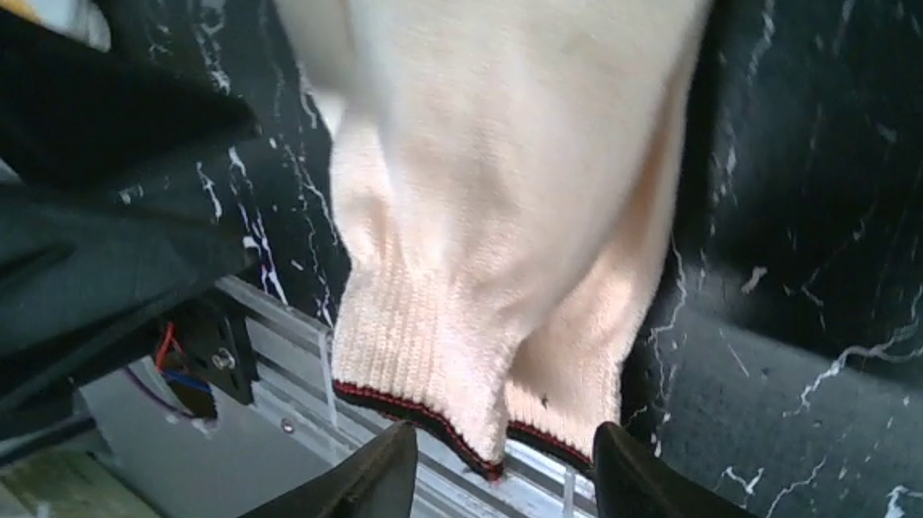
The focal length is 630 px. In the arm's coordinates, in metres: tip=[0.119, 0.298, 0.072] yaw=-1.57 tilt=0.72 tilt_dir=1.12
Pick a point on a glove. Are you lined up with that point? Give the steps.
Glove: pixel (505, 82)
Going straight down, the gripper lands at: (603, 357)
Gap right in the picture ≈ -0.028 m
Gap up in the picture ≈ 0.070 m
Picture right, in the arm's axes = (cos(yaw), sin(yaw)) = (cos(-1.57), sin(-1.57)) = (0.001, -1.000)
Picture up, in the arm's axes = (-sin(yaw), cos(yaw)) = (1.000, 0.001)
Move = gap right × picture right + gap up × picture up = -0.028 × (0.001, -1.000) + 0.070 × (1.000, 0.001) = (0.070, 0.028) m
Goal = tip + move = (0.119, 0.298) + (0.070, 0.028) = (0.189, 0.326) m
Length of the move = √(0.070² + 0.028²) = 0.075 m
Lined up (within 0.02 m)? 0.075 ≥ 0.02, so no
